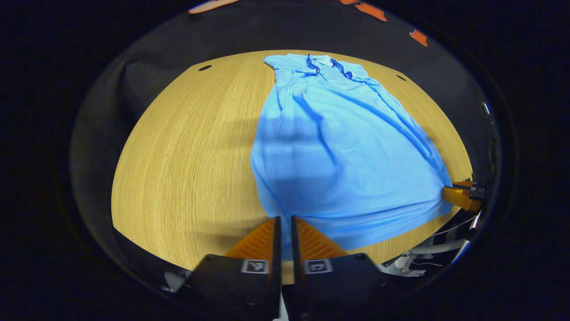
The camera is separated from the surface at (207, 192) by 0.154m.
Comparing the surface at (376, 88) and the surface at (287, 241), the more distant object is the surface at (376, 88).
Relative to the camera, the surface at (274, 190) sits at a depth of 0.155m.
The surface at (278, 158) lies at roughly 0.173m from the camera.
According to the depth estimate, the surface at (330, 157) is 0.170m from the camera.
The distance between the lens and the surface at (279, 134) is 0.190m.
